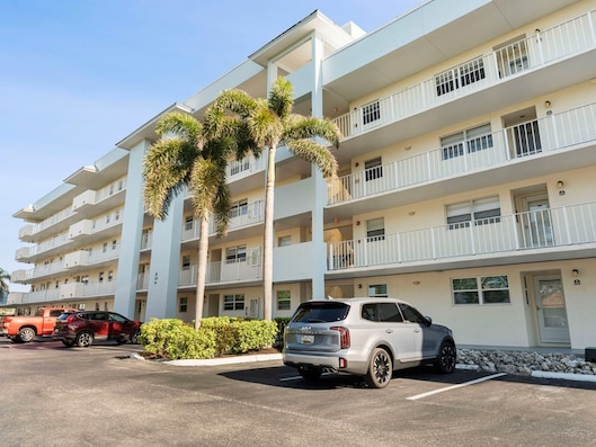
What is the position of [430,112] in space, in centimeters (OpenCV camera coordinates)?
(509, -431, 1534)

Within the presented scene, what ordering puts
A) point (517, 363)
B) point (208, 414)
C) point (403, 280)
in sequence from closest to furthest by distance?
point (208, 414) → point (517, 363) → point (403, 280)

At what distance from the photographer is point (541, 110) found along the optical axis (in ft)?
46.9

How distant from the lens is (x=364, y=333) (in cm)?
782

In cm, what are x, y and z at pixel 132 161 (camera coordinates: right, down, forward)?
(-1268, -475, 2917)

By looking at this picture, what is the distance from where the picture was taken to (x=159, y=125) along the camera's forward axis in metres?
15.8

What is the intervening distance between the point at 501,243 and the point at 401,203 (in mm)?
4403

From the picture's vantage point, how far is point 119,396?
22.9ft

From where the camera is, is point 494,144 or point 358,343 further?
point 494,144

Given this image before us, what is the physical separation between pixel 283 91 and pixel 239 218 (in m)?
9.14

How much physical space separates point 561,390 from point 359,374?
3859 millimetres

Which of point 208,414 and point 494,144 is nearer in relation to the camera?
point 208,414

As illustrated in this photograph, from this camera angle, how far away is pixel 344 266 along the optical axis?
16.9 meters

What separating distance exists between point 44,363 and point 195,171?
8.00 meters

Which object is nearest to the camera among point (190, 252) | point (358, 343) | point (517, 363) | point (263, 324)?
point (358, 343)

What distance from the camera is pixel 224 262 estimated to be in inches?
908

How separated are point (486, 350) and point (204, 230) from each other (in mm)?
10573

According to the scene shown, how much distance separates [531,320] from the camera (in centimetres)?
1386

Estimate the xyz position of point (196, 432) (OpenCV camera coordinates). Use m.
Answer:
(-1.29, 2.64, 4.91)

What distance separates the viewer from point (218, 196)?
16389mm

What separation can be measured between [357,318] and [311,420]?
2.79 m

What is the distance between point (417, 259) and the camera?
1498 centimetres

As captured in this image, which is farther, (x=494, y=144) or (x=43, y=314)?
(x=43, y=314)
